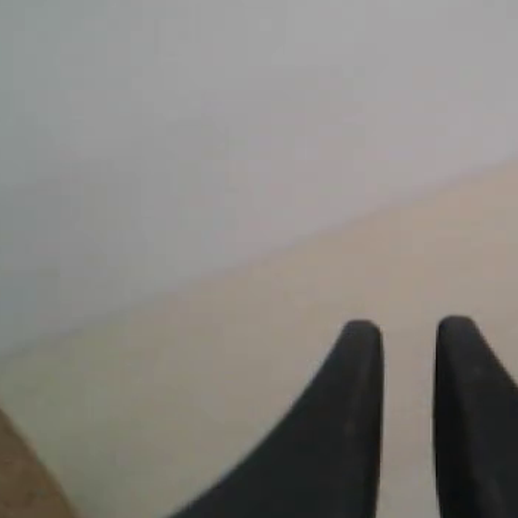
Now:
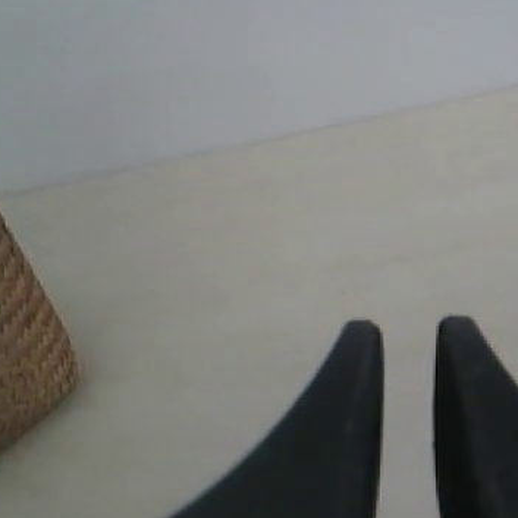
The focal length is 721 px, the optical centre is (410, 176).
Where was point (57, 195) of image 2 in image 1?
[45, 355]
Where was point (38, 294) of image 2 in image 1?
[37, 469]
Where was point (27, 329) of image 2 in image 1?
[29, 509]
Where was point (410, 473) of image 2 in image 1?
out of view
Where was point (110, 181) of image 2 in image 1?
[95, 331]
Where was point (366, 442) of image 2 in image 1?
on the gripper
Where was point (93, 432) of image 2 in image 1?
out of view
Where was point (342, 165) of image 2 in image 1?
[317, 280]
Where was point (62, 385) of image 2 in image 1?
out of view
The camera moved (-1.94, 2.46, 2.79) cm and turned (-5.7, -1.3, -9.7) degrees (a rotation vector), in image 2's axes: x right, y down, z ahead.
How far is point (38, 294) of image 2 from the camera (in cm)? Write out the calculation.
Match in image 1: (37, 469)
Lens distortion: small
With the camera's turn undone = (37, 469) rotated by (5.7, 1.3, 9.7) degrees = (32, 324)
Parallax in y = 324 - 294 = 30 px
Pixels from centre = 324 - 176 = 148 px
Depth = (focal length * move down - pixels from centre * move ahead) / parallax = (721 * 2.46 - 148 * 2.79) / 30 = (1773.66 - 412.92) / 30 = 1360.74 / 30 = 45.4 cm
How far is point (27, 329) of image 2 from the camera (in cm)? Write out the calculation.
Match in image 1: (29, 509)
Lens distortion: small
With the camera's turn undone = (29, 509) rotated by (5.7, 1.3, 9.7) degrees = (20, 359)
Parallax in y = 359 - 329 = 30 px
Pixels from centre = 359 - 176 = 183 px
Depth = (focal length * move down - pixels from centre * move ahead) / parallax = (721 * 2.46 - 183 * 2.79) / 30 = (1773.66 - 510.57) / 30 = 1263.09 / 30 = 42.1 cm
